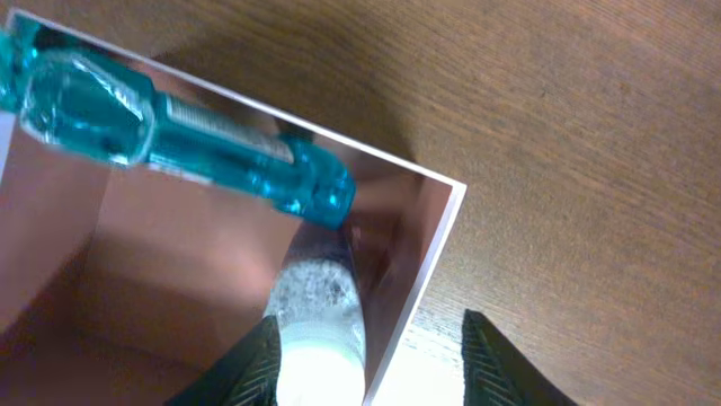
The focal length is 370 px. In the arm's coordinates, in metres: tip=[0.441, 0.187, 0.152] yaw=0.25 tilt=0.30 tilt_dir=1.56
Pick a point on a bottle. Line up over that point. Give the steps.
Bottle: pixel (88, 105)
Where the gripper would land: (339, 220)
Offset right in the picture ≈ -0.091 m
Offset up in the picture ≈ 0.063 m
Picture right, in the arm's axes = (cos(yaw), sin(yaw)) = (cos(0.25), sin(0.25)) = (0.969, 0.247)
Picture up, in the arm's axes = (-sin(yaw), cos(yaw)) = (-0.247, 0.969)
Move = offset right * picture right + offset up * picture up = -0.091 * (0.969, 0.247) + 0.063 * (-0.247, 0.969) = (-0.104, 0.039) m
Target = tip + move = (0.441, 0.187) + (-0.104, 0.039) = (0.337, 0.226) m
Distance to move = sqrt((-0.104)^2 + 0.039^2) = 0.111 m
Lined up already (within 0.02 m)? 0.111 >= 0.02, so no
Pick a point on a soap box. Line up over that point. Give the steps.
Soap box: pixel (143, 252)
Where the gripper would land: (339, 220)
Offset right in the picture ≈ -0.134 m
Offset up in the picture ≈ -0.022 m
Picture right, in the arm's axes = (cos(yaw), sin(yaw)) = (cos(0.25), sin(0.25)) = (0.969, 0.247)
Picture up, in the arm's axes = (-sin(yaw), cos(yaw)) = (-0.247, 0.969)
Move = offset right * picture right + offset up * picture up = -0.134 * (0.969, 0.247) + (-0.022) * (-0.247, 0.969) = (-0.124, -0.054) m
Target = tip + move = (0.441, 0.187) + (-0.124, -0.054) = (0.317, 0.133) m
Distance to move = sqrt((-0.124)^2 + (-0.054)^2) = 0.135 m
Lined up already (within 0.02 m)? 0.135 >= 0.02, so no
